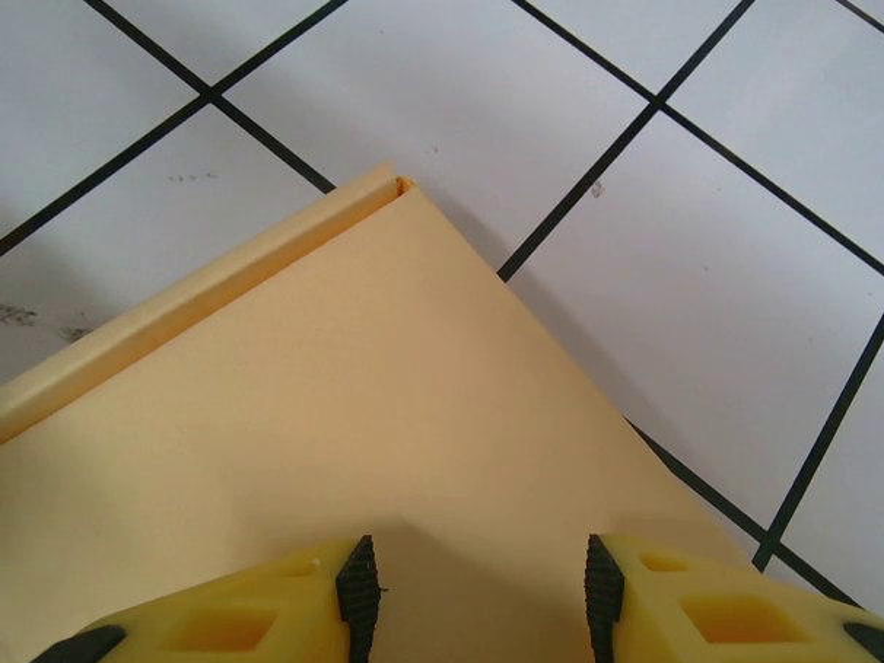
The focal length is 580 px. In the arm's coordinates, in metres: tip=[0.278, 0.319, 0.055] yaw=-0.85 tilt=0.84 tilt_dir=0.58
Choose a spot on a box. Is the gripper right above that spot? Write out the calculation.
Box: pixel (365, 410)
Spot straight below the gripper: (475, 568)
Offset right in the image ≈ -0.019 m
Offset up in the image ≈ 0.026 m
Image right, in the arm's axes = (cos(yaw), sin(yaw)) = (cos(-0.85), sin(-0.85)) = (0.660, -0.751)
Image up, in the arm's axes = (-sin(yaw), cos(yaw)) = (0.751, 0.660)
Move = offset right · image right + offset up · image up = -0.019 · (0.660, -0.751) + 0.026 · (0.751, 0.660) = (0.007, 0.031) m
New position = tip + move = (0.278, 0.319) + (0.007, 0.031) = (0.285, 0.350) m
Distance to move = √(0.007² + 0.031²) = 0.032 m
Lined up (within 0.02 m)? 0.032 ≥ 0.02, so no
